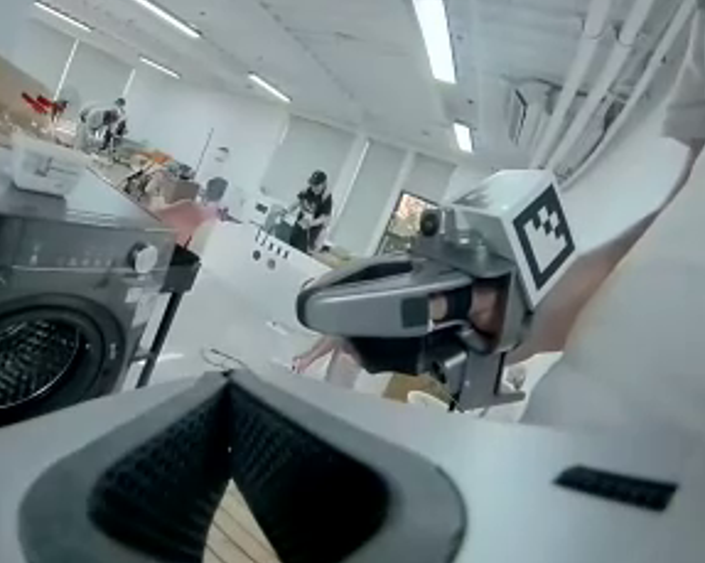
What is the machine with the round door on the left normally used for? Washing clothes
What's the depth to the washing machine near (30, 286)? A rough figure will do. 0.5 metres
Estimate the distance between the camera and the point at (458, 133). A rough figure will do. 4.2 metres
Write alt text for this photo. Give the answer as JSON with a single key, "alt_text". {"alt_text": "Tilted view of a bright white room with a front-loading appliance on the left, a second gripper carrying a black-and-white square marker, and people in the background."}
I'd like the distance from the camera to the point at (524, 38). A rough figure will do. 2.3 metres
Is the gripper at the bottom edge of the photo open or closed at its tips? Closed at the tips
